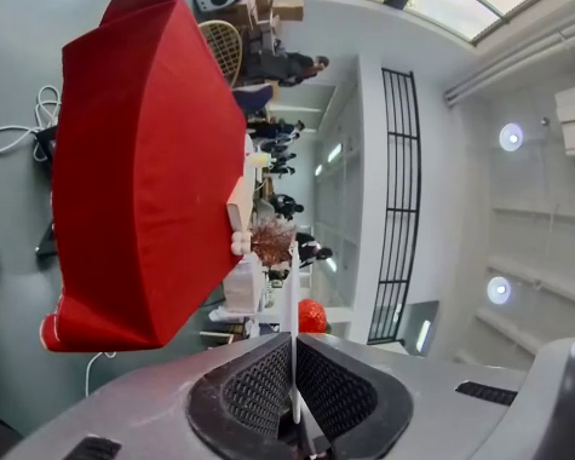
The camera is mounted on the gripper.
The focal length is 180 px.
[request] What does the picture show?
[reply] A sideways view from a gripper in a large indoor room shows a table covered with a red cloth, people in the background, and bright ceiling lights.
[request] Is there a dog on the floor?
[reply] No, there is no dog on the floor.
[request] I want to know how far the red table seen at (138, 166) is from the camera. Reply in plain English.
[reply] In this image, the depth of the red table seen at (138, 166) is roughly 0.7 feet.
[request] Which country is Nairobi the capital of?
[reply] Nairobi is the capital of Kenya.
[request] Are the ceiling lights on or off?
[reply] The ceiling lights are on.
